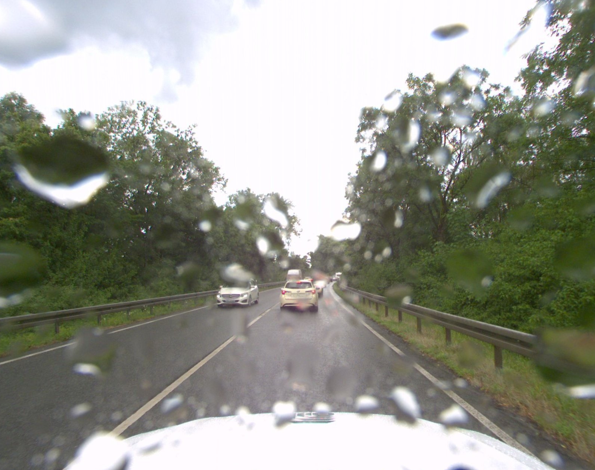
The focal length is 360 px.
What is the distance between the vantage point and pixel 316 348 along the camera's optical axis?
7466 millimetres

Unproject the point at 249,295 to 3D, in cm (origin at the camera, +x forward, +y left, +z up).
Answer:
(1974, 265, -336)

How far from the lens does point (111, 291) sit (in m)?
16.4

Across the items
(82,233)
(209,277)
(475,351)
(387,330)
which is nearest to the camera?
(475,351)

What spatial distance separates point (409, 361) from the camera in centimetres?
621

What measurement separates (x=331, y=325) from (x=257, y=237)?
41701 millimetres

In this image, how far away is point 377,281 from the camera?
838 inches

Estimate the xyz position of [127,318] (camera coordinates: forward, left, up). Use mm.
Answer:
(13473, 6449, -3146)

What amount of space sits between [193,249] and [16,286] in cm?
1940

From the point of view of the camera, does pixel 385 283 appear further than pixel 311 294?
Yes

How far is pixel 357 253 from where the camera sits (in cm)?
4438

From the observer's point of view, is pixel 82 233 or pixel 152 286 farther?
pixel 152 286

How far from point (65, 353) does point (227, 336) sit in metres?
3.58

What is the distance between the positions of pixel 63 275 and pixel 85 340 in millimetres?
7304

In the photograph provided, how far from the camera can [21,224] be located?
1354 cm

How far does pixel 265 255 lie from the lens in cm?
5691

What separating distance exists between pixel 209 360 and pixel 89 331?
5.74 meters

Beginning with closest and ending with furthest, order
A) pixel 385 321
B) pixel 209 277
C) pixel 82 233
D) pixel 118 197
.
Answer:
pixel 385 321 → pixel 82 233 → pixel 118 197 → pixel 209 277

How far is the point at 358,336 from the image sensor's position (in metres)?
9.05

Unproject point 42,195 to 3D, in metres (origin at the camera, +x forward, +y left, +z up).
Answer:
(17.10, 11.79, 1.74)

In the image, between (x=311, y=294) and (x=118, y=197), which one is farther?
(x=118, y=197)

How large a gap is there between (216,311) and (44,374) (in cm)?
1113

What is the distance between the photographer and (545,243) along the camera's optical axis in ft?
26.3
